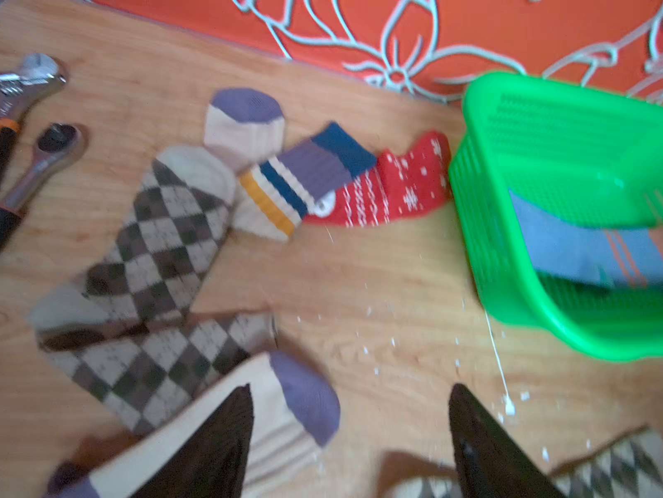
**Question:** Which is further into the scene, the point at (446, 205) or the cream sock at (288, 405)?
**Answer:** The point at (446, 205).

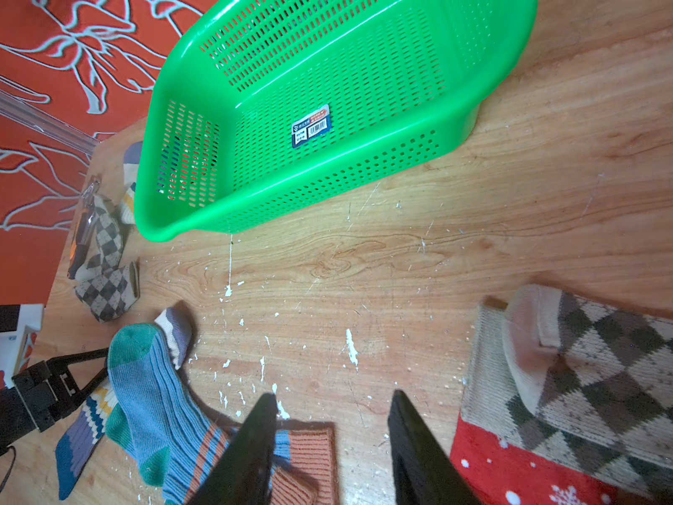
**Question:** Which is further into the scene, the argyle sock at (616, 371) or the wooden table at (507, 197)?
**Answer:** The wooden table.

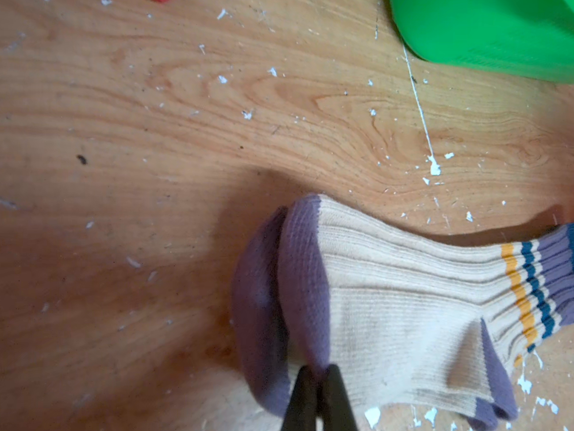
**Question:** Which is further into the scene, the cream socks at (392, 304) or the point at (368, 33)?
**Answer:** The point at (368, 33).

